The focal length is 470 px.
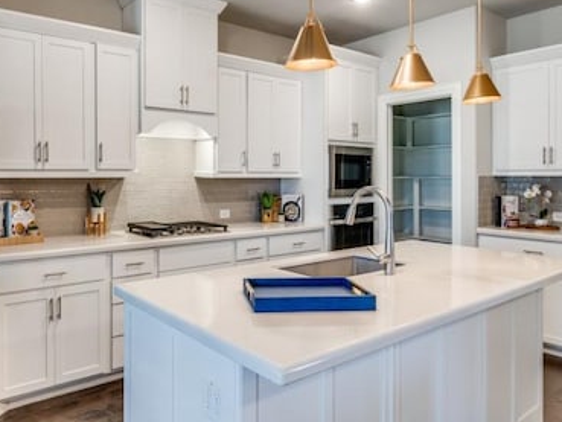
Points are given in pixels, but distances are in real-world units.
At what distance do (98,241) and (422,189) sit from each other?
3298mm

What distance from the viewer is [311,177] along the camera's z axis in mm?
4448

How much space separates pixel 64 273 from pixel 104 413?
0.85 metres

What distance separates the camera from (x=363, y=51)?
4985 millimetres

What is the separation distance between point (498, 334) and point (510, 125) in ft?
8.14

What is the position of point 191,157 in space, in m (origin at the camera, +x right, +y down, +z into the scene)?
(-0.80, -0.48, 4.02)

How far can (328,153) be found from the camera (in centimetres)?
437

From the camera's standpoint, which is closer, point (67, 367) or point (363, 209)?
point (67, 367)

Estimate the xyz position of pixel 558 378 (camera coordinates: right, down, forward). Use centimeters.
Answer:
(186, 113, 366)

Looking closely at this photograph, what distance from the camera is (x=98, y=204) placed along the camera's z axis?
3328 millimetres

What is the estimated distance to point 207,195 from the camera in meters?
4.18

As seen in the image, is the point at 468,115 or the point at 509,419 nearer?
the point at 509,419

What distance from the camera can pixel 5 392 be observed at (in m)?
2.56

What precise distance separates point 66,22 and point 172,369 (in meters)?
2.46

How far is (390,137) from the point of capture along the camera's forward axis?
4.80 m

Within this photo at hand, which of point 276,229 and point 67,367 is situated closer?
point 67,367

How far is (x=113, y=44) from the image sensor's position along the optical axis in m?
3.11

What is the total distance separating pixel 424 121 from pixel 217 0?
2504 millimetres

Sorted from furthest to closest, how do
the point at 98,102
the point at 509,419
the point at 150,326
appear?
the point at 98,102, the point at 509,419, the point at 150,326

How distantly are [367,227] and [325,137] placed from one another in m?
1.04

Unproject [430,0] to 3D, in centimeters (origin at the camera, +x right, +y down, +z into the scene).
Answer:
(119, -173, 395)

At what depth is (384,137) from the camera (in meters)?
4.78

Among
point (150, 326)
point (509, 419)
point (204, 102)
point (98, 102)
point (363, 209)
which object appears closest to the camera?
point (150, 326)
